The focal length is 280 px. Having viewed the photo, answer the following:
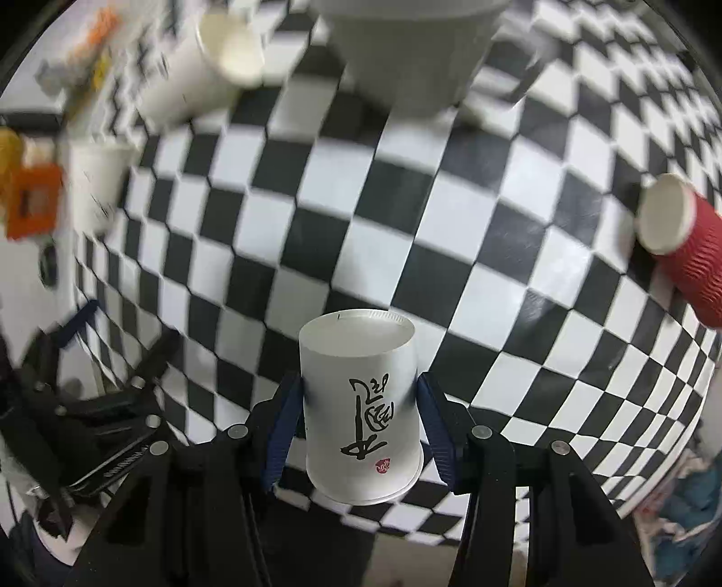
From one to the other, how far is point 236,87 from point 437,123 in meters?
0.148

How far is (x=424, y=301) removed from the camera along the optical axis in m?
0.158

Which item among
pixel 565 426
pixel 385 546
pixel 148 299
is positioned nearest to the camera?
pixel 565 426

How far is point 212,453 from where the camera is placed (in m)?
0.062

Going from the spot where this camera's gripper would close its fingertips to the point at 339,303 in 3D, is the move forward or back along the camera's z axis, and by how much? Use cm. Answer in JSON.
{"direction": "forward", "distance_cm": 3.7}

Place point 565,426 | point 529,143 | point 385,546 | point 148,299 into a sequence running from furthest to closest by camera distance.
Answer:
point 385,546
point 148,299
point 565,426
point 529,143

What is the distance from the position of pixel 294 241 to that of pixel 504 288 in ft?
0.421

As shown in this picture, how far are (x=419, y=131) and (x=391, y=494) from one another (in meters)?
0.189

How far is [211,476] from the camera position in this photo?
0.053m

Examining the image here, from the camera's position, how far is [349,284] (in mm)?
163

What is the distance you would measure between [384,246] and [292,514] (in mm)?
272

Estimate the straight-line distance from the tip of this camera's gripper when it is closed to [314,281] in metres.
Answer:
0.070

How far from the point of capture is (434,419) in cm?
8.9

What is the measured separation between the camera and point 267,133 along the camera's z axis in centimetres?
14.9

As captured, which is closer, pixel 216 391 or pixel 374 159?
pixel 374 159

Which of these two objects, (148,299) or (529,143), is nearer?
(529,143)

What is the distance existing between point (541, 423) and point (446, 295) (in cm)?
12.6

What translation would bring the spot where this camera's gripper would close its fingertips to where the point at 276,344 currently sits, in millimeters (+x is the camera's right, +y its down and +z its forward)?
(-57, -11, 52)

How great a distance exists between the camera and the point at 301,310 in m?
0.172

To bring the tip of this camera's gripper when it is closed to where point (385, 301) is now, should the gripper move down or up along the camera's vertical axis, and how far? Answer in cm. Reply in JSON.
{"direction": "up", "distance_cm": 3.9}

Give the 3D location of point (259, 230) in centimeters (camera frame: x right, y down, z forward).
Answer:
(-6.3, -4.8, 16.5)

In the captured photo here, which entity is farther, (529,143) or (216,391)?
(216,391)

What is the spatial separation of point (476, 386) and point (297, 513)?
221 millimetres

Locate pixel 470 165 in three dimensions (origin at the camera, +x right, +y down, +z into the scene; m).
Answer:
(0.063, -0.080, 0.134)

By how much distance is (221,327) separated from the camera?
0.186 meters

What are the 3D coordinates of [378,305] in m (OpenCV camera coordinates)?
(0.011, -0.001, 0.163)

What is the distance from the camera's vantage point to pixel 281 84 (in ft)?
0.455
